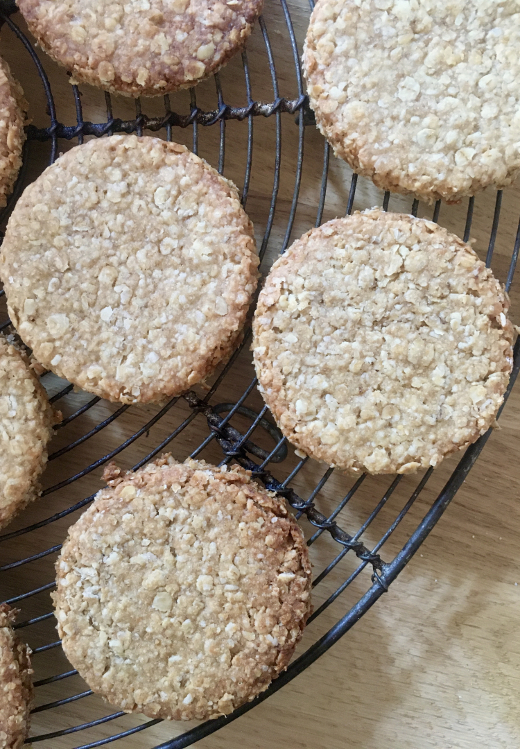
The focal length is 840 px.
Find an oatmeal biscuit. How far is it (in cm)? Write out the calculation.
Position in the image: (182, 590)
Edge pixels: (118, 704), (247, 474)
Apparent size = √((247 − 118)² + (704 − 474)²) = 264 px
Actual size ≈ 7.0 cm
Depth = focal length × actual size / apparent size = 840 × 7.0 / 264 = 22.3 cm
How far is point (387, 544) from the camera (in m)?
0.258
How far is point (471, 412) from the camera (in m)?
0.221
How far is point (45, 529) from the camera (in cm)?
26.1
